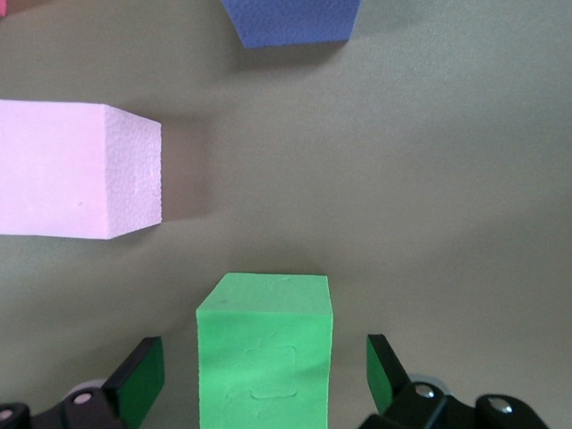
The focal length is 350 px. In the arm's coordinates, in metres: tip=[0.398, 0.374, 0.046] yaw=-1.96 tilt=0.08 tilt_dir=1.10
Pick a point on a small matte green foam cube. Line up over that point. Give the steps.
Small matte green foam cube: at (265, 349)
Going straight down, the gripper lands at: (265, 341)
Offset right in the picture ≈ 0.002 m
Offset up in the picture ≈ 0.001 m
Picture right, in the arm's axes = (cos(yaw), sin(yaw)) = (cos(-1.96), sin(-1.96)) = (-0.379, -0.925)
Picture up, in the arm's axes = (-sin(yaw), cos(yaw)) = (0.925, -0.379)
Move = offset right * picture right + offset up * picture up = 0.002 * (-0.379, -0.925) + 0.001 * (0.925, -0.379) = (0.000, -0.002) m
Goal = tip + move = (0.398, 0.374) + (0.000, -0.002) = (0.398, 0.372) m
Distance to move = sqrt(0.000^2 + (-0.002)^2) = 0.002 m
Lined up before moving (within 0.02 m)? 0.002 < 0.02, so yes
